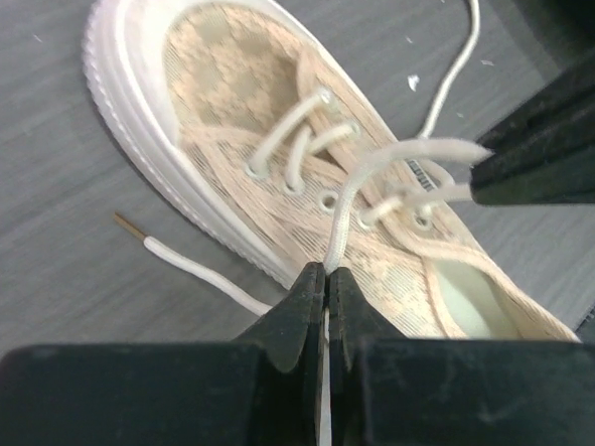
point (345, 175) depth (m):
0.169
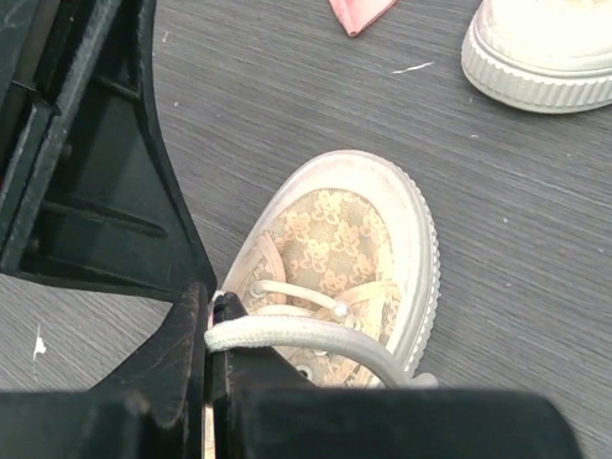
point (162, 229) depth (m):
0.176
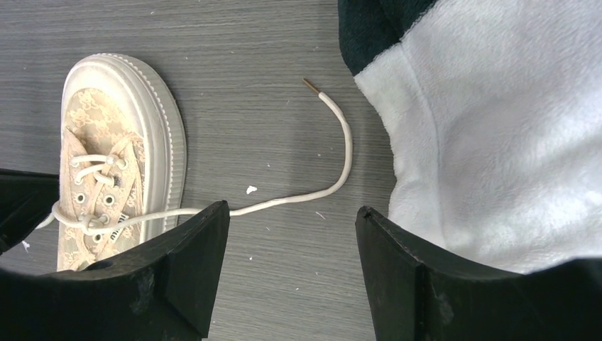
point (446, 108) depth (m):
0.136
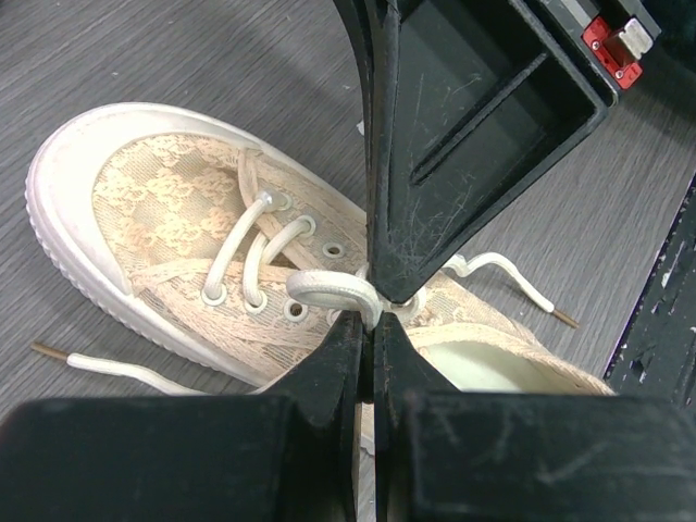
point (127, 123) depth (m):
0.179
